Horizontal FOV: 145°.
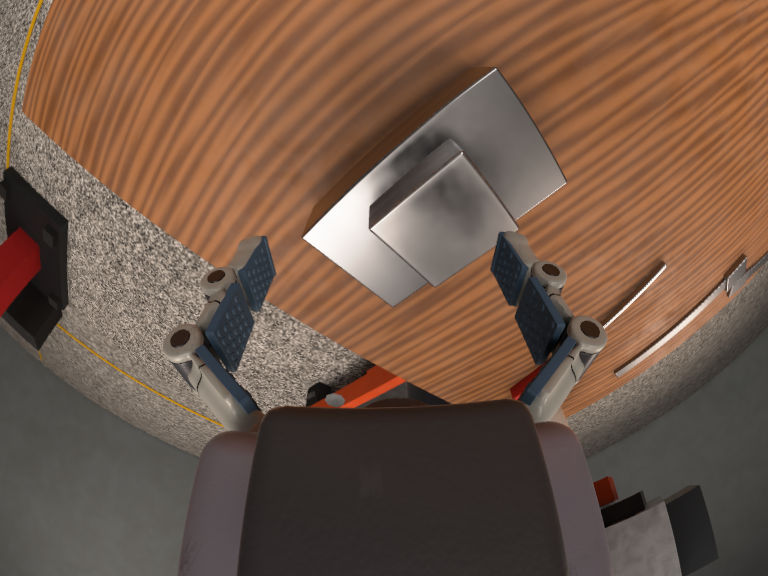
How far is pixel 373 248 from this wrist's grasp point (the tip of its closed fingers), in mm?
49

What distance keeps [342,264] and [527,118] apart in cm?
14.3

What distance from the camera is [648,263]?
25.2 cm

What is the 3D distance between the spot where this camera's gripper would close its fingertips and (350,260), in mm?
58

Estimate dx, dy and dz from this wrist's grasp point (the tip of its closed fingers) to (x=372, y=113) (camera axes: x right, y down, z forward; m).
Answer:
(-0.007, -0.095, 0.034)

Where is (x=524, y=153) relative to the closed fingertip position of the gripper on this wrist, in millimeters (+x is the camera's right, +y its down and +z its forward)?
(79, -58, 8)

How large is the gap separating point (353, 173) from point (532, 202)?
0.11m

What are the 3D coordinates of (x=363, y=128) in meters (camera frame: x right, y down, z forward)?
(-0.013, -0.104, 0.179)

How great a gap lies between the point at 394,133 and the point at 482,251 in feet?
0.29

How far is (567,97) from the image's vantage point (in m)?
0.16

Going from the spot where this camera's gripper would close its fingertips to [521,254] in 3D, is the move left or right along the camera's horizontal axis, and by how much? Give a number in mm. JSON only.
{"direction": "right", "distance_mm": 57}

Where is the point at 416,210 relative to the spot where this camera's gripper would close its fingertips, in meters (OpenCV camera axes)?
(0.016, -0.020, 0.002)

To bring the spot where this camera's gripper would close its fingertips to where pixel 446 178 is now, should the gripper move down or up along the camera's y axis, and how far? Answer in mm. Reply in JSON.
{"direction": "up", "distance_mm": 33}

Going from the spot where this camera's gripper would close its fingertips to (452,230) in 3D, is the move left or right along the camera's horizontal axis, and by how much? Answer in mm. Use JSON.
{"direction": "right", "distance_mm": 35}

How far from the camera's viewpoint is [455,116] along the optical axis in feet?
0.44

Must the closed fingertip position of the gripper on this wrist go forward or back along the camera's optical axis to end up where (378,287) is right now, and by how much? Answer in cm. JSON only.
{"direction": "forward", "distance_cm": 6.9}

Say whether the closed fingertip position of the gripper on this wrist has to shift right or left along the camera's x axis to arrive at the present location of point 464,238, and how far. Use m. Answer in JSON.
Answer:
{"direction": "right", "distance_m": 0.042}

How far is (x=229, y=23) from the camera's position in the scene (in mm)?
123

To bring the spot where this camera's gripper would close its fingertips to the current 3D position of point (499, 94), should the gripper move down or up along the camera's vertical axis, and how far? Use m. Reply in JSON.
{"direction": "up", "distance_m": 0.082}

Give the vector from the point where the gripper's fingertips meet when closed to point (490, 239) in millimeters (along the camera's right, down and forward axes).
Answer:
(56, -8, 13)
